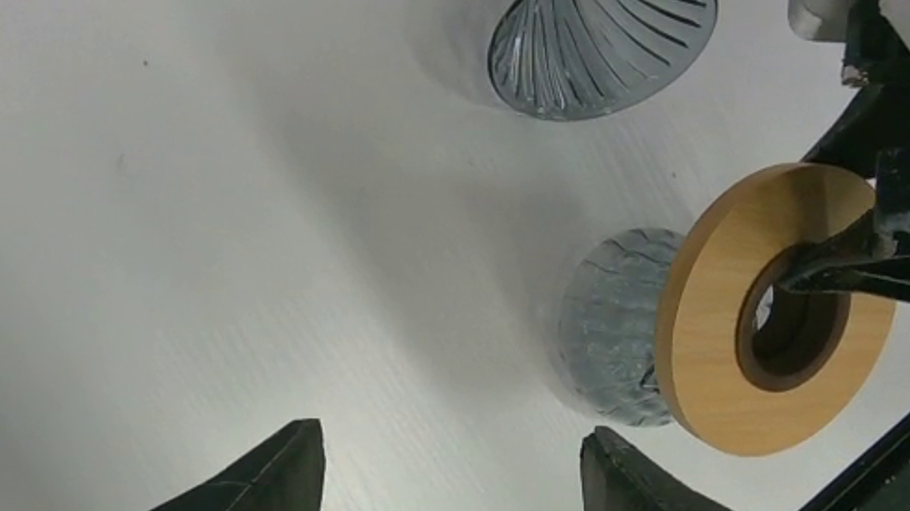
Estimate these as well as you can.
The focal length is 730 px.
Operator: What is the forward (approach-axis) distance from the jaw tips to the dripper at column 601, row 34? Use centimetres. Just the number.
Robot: 31.1
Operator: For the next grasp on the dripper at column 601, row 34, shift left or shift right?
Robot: right
